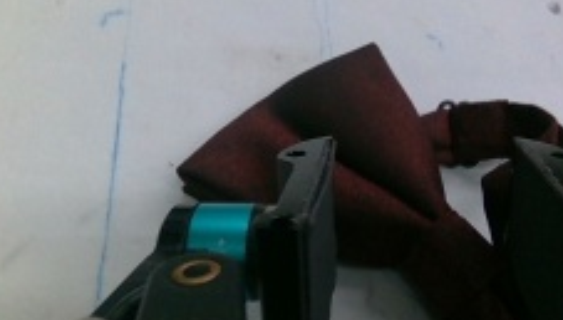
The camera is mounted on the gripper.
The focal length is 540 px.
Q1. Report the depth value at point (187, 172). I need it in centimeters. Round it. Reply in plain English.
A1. The z-distance from the camera to point (187, 172) is 11 centimeters.

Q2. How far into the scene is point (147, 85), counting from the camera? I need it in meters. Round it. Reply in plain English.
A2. The depth of point (147, 85) is 0.14 meters.

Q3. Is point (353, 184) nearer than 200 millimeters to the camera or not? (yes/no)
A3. yes

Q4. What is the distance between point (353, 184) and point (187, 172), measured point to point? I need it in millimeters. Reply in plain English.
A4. The distance separating point (353, 184) and point (187, 172) is roughly 34 millimeters.

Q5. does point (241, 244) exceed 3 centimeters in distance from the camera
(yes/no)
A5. yes

